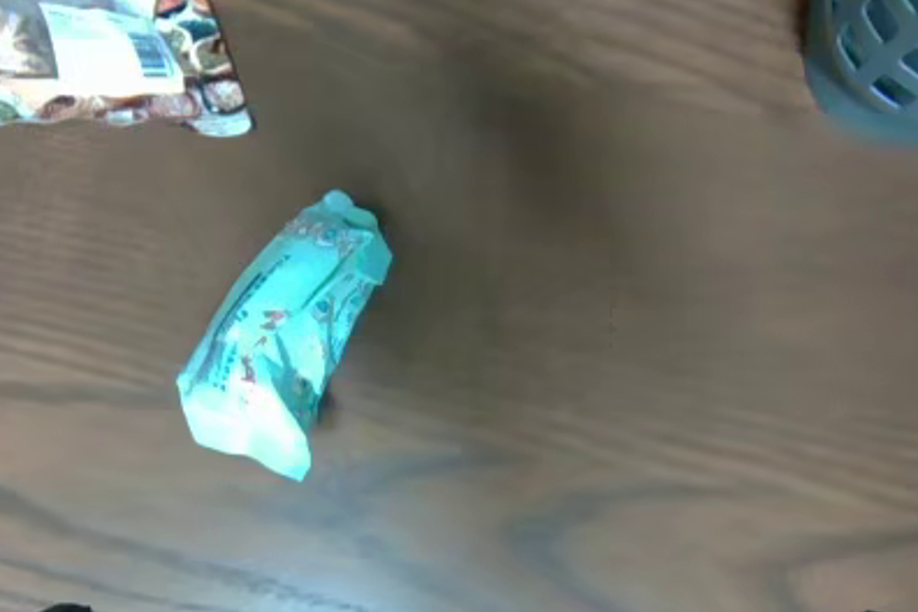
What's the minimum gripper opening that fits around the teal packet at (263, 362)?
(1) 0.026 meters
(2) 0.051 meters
2
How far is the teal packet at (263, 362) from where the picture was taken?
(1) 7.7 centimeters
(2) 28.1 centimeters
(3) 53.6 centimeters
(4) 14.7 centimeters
2
